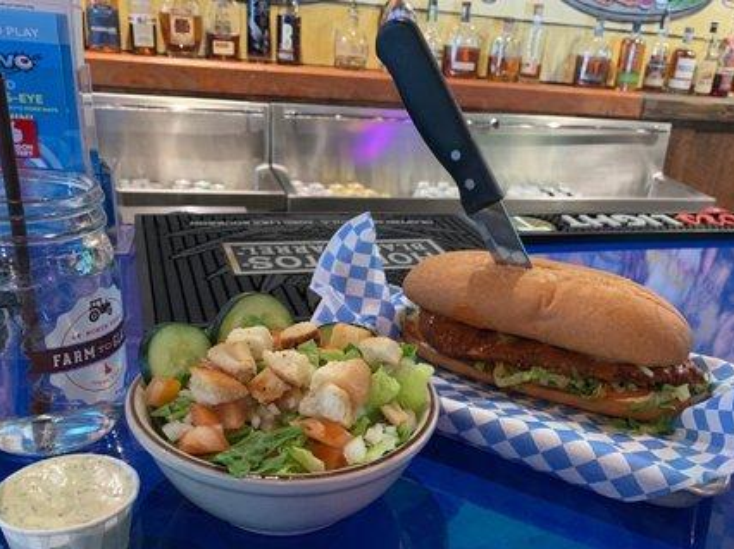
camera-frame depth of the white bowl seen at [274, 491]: 46.4 cm
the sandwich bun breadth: 7.8 cm
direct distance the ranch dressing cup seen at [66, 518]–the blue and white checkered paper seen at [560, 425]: 27.1 cm
